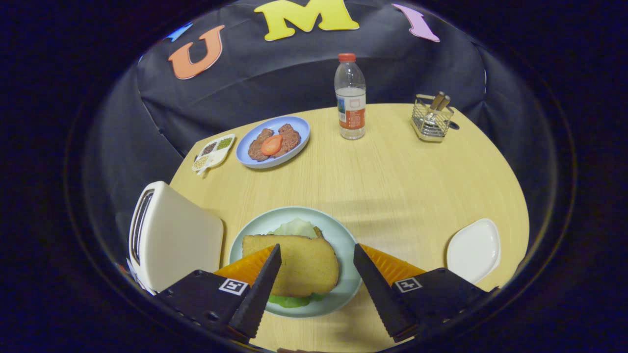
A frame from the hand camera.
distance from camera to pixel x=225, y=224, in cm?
About 27.4 centimetres.
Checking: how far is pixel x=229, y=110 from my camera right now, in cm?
About 55.5 centimetres.
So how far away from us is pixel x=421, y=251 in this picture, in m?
About 0.177 metres.
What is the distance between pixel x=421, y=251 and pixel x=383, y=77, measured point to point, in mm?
About 681 millimetres.
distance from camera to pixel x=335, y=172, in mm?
About 312 millimetres.
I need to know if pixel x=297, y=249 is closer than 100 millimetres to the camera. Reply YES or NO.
NO.
